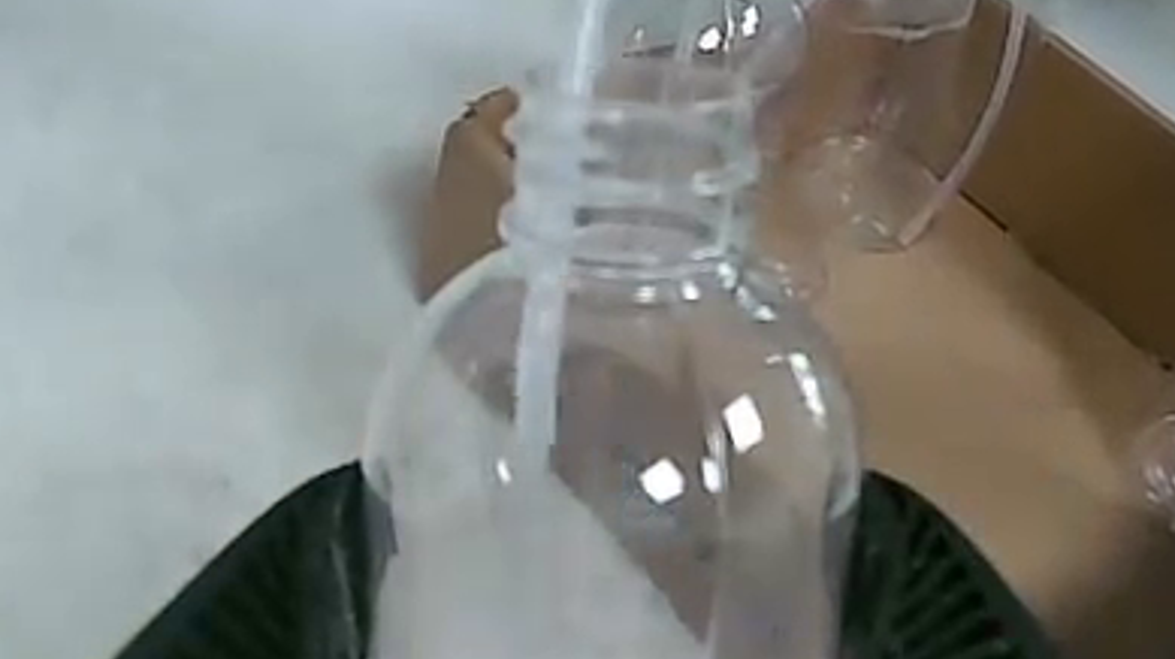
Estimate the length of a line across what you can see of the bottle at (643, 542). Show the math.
True span ≈ 4.4 cm
Opposite edges: (383, 538), (848, 546)
Span in pixels = √((848 − 383)² + (546 − 538)²) = 465 px
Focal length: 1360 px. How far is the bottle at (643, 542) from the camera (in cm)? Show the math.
Distance = focal length × true span ÷ span in pixels = 1360 × 4.4 ÷ 465 = 12.9 cm
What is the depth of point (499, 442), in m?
0.123
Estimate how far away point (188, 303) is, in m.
0.282
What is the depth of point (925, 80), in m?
0.296
